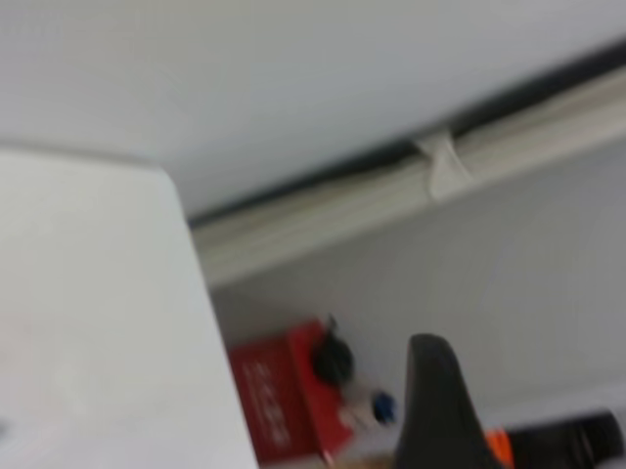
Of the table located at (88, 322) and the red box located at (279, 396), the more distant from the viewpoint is the red box.
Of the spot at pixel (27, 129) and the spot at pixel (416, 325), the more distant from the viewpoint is the spot at pixel (416, 325).
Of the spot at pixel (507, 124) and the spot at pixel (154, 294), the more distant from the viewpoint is the spot at pixel (507, 124).
